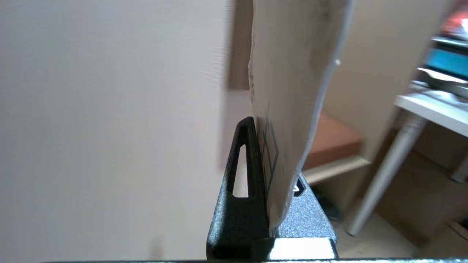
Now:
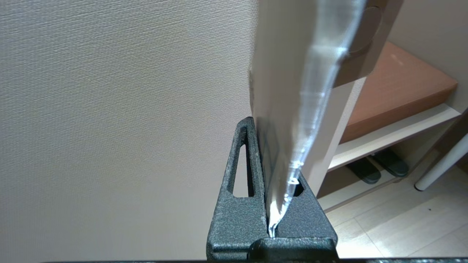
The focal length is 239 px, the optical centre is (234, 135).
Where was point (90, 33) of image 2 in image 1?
[104, 22]
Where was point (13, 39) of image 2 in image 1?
[64, 15]
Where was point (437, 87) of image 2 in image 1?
[349, 139]
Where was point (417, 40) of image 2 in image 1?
[335, 106]
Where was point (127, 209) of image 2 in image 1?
[89, 164]
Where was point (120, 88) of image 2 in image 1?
[112, 58]
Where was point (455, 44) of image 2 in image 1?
[358, 109]
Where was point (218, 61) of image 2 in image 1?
[173, 57]
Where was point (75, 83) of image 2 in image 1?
[87, 47]
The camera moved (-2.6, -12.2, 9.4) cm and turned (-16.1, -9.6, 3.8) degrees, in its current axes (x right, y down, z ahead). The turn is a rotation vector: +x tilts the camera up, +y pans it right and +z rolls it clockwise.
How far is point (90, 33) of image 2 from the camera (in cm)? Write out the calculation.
Same point in image 1: (104, 22)
Lens distortion: small
Corrected for the turn = (104, 22) rotated by (16.1, 9.6, -3.8) degrees = (124, -51)
Shift in y = -51 - 33 = -84 px
Pixels from centre = -51 - 135 = -186 px
Depth = (focal length * move down - pixels from centre * move ahead) / shift = (239 * (-12.2) - (-186) * 9.4) / (-84) = (-2915.8 - (-1748.4)) / (-84) = -1167.4 / (-84) = 13.9 cm
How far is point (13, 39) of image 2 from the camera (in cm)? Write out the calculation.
Same point in image 1: (64, 15)
Lens distortion: small
Corrected for the turn = (64, 15) rotated by (16.1, 9.6, -3.8) degrees = (83, -52)
Shift in y = -52 - 39 = -91 px
Pixels from centre = -52 - 135 = -187 px
Depth = (focal length * move down - pixels from centre * move ahead) / shift = (239 * (-12.2) - (-187) * 9.4) / (-91) = (-2915.8 - (-1757.8)) / (-91) = -1158 / (-91) = 12.7 cm
